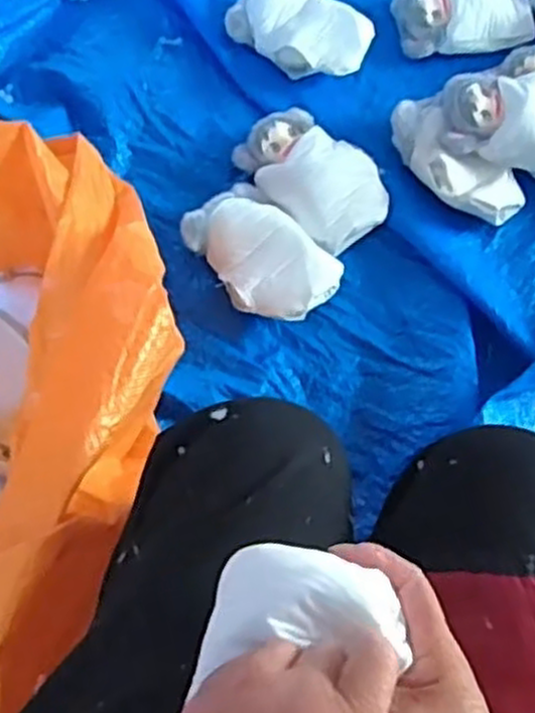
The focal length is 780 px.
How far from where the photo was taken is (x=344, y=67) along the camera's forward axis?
3.190ft

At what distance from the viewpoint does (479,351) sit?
85.9 centimetres

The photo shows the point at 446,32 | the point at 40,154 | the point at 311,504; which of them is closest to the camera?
the point at 311,504

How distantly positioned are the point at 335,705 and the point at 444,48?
0.896m

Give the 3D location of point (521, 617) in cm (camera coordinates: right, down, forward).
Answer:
(14.2, 14.6, 43.7)

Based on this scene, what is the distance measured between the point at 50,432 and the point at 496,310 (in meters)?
0.498

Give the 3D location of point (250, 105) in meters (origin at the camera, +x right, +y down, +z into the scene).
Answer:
(-0.022, -0.322, 1.001)

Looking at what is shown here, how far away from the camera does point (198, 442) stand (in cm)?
50.4

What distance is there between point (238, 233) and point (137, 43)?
13.15 inches

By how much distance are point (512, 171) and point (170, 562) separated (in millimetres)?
677

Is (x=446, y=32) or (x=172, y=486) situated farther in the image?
(x=446, y=32)

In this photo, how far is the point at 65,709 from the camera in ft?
1.419

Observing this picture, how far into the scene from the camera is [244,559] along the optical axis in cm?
40.5

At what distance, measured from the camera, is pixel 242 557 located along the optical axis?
1.333 feet

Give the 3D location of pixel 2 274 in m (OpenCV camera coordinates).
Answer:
(-0.265, -0.082, 0.790)

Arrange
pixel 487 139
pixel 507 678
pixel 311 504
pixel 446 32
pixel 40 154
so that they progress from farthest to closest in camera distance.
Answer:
1. pixel 446 32
2. pixel 487 139
3. pixel 40 154
4. pixel 311 504
5. pixel 507 678

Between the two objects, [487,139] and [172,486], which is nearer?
[172,486]

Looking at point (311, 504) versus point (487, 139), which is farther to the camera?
point (487, 139)

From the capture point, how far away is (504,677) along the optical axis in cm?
42.5

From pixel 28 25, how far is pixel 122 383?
0.660 m

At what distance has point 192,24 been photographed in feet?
3.309

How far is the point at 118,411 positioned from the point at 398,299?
418 mm

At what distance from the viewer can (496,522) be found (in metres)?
0.476
